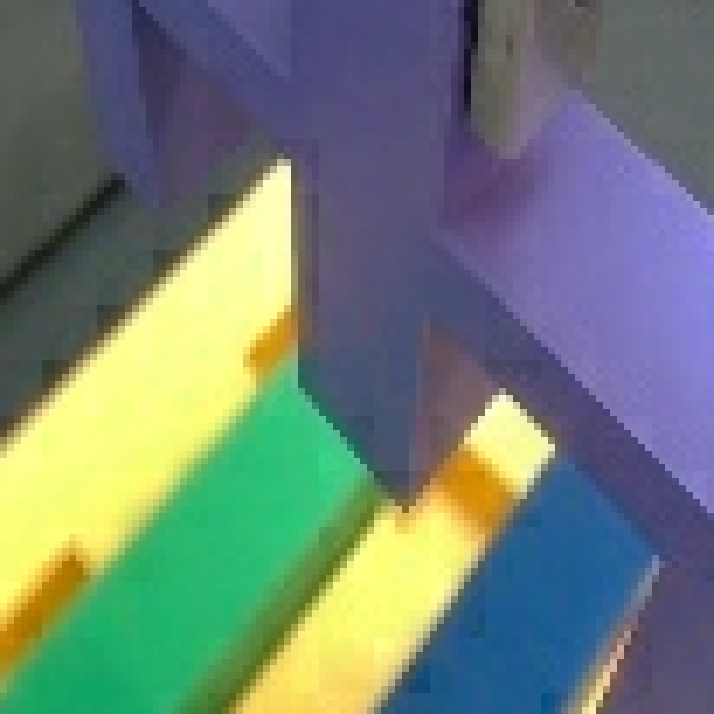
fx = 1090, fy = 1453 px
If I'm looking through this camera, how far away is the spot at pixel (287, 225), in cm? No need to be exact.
The depth is 39 centimetres.

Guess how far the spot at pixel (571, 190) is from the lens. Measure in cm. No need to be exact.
Around 16 centimetres.

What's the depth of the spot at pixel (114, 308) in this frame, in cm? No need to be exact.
43 centimetres or so.

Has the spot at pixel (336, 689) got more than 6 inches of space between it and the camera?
yep

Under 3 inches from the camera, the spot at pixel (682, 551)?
nope

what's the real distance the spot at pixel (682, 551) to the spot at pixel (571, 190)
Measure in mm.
Somewhere around 42 millimetres.

